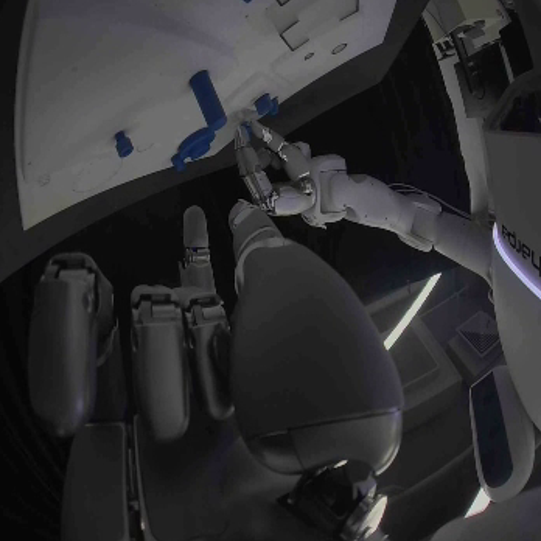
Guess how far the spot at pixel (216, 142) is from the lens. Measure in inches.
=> The depth is 14.3 inches.
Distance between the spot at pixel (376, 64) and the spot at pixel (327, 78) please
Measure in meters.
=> I'd say 0.159 meters.
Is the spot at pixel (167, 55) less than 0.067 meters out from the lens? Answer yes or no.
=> no
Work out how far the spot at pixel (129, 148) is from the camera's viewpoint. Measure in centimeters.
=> Close to 13.2 centimeters.
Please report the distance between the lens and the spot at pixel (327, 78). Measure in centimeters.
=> Looks like 34.3 centimeters.
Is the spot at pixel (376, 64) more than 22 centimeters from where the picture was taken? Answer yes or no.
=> yes
